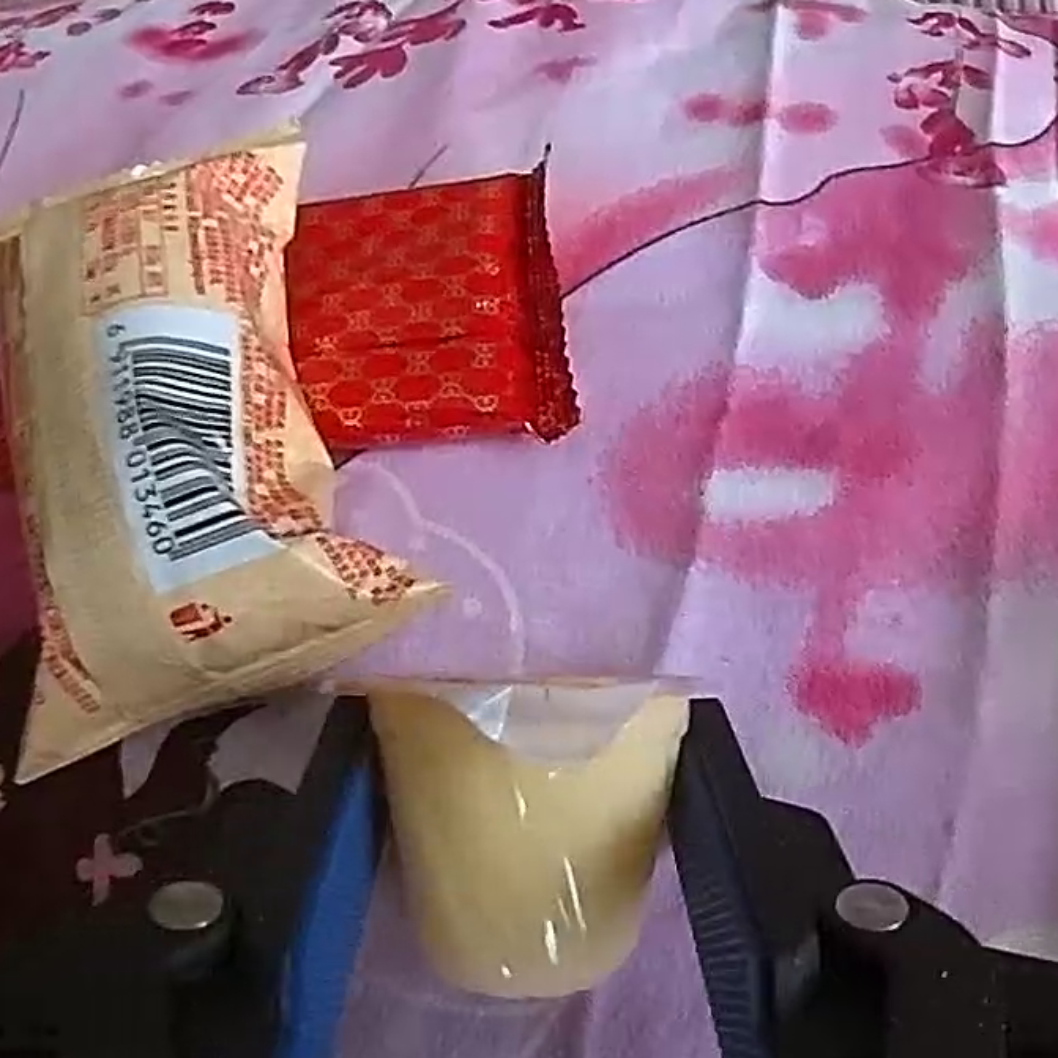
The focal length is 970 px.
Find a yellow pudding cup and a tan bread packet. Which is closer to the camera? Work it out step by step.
Yellow pudding cup: pixel (524, 825), depth ≈ 9.2 cm
Tan bread packet: pixel (177, 447), depth ≈ 11.7 cm
Depths: 9.2 < 11.7
Answer: yellow pudding cup
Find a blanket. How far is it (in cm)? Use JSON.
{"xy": [973, 383], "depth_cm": 14.8}
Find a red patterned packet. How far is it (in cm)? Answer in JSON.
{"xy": [437, 336], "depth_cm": 16.3}
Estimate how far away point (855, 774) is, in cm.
11.8
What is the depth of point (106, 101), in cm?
23.9
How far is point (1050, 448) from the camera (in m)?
0.139
